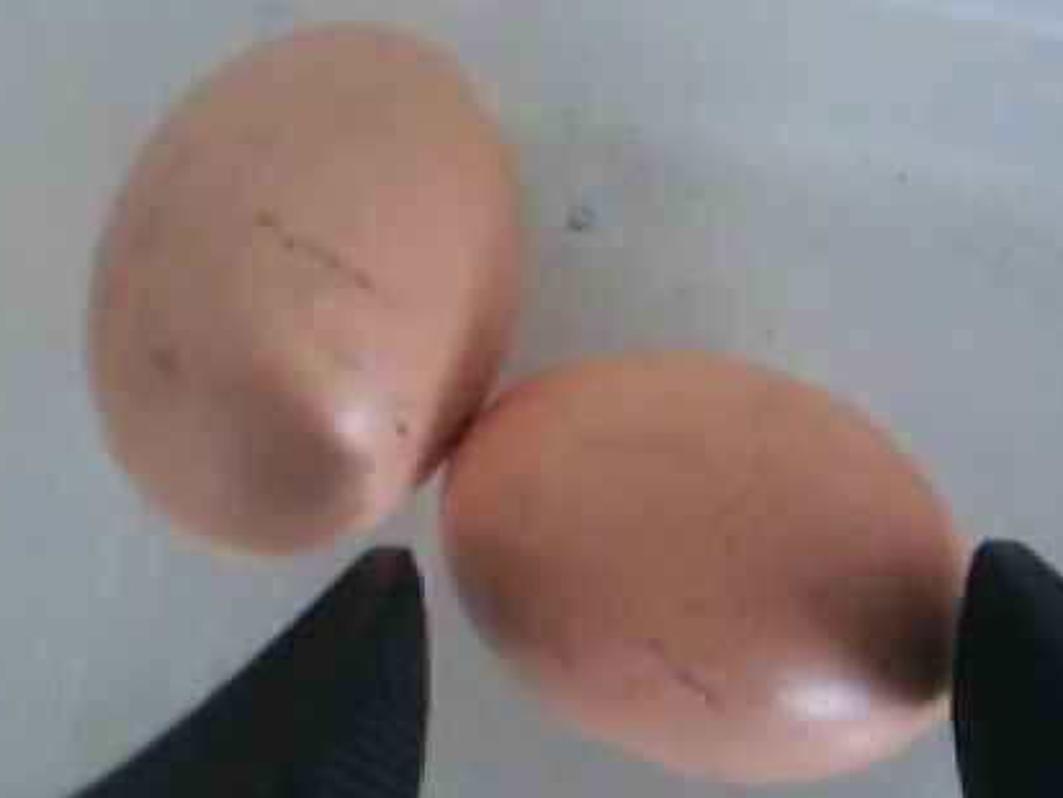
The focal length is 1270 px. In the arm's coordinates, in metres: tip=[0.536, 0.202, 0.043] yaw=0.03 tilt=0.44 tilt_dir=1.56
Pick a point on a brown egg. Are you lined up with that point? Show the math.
Brown egg: pixel (701, 557)
Going straight down, the gripper lands at: (696, 635)
Gap right in the image ≈ 0.000 m
Gap up in the image ≈ 0.008 m
Image right, in the arm's axes = (cos(yaw), sin(yaw)) = (cos(0.03), sin(0.03)) = (1.000, 0.030)
Image up, in the arm's axes = (-sin(yaw), cos(yaw)) = (-0.030, 1.000)
Move = gap right × image right + gap up × image up = 0.000 × (1.000, 0.030) + 0.008 × (-0.030, 1.000) = (0.000, 0.008) m
New position = tip + move = (0.536, 0.202) + (0.000, 0.008) = (0.536, 0.210) m
Length of the move = √(0.000² + 0.008²) = 0.008 m
Lined up (within 0.02 m)? 0.008 < 0.02, so yes
